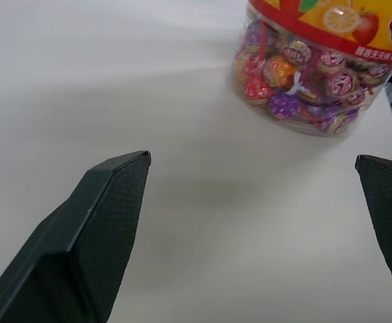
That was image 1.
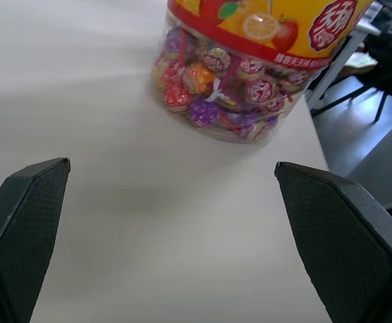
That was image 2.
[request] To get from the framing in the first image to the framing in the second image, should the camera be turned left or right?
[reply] right
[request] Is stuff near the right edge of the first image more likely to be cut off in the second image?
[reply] no
